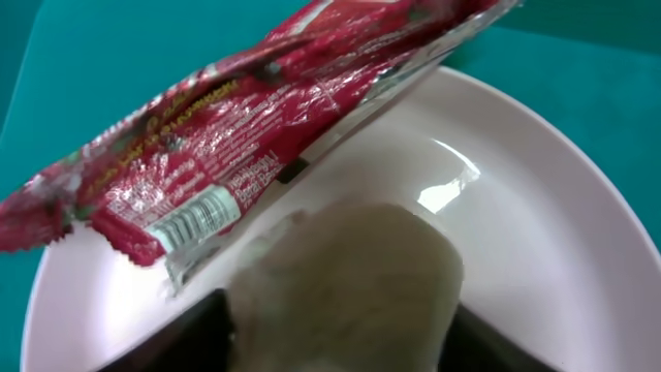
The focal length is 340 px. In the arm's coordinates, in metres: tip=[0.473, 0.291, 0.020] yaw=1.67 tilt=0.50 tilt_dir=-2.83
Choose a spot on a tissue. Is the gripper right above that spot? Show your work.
Tissue: at (351, 279)
Going straight down, the gripper lands at: (326, 307)
Error right in the image ≈ 0.007 m
Error up in the image ≈ 0.008 m
Image right, in the arm's axes = (cos(yaw), sin(yaw)) = (cos(1.67), sin(1.67)) = (-0.099, 0.995)
Image up, in the arm's axes = (-sin(yaw), cos(yaw)) = (-0.995, -0.099)
Move = error right * image right + error up * image up = 0.007 * (-0.099, 0.995) + 0.008 * (-0.995, -0.099) = (-0.009, 0.006) m
New position = tip + move = (0.473, 0.291) + (-0.009, 0.006) = (0.464, 0.297) m
Length of the move = sqrt((-0.009)^2 + 0.006^2) = 0.011 m
Lined up (within 0.02 m)? 0.011 < 0.02, so yes
